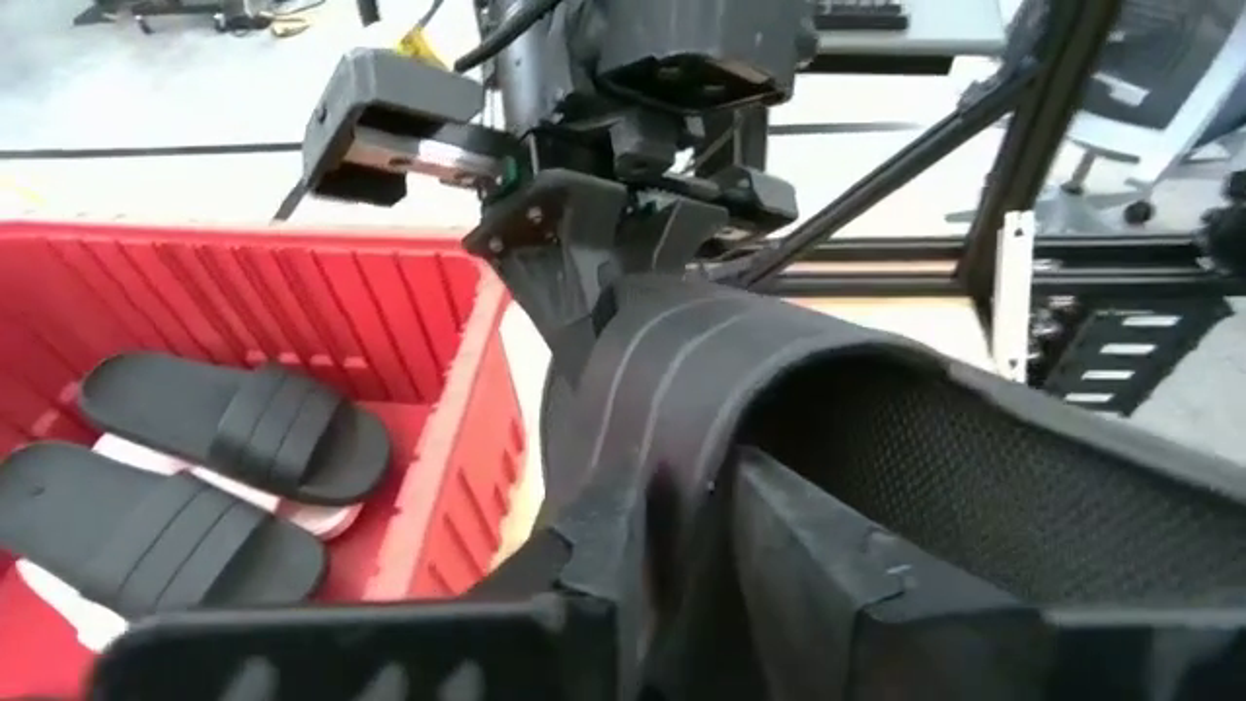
A gripper closing on the black slide seen at x=257, y=425 needs an opening of about 8.0 centimeters.
Taking its longest dimension, the black slide seen at x=257, y=425 measures about 23.9 centimeters.
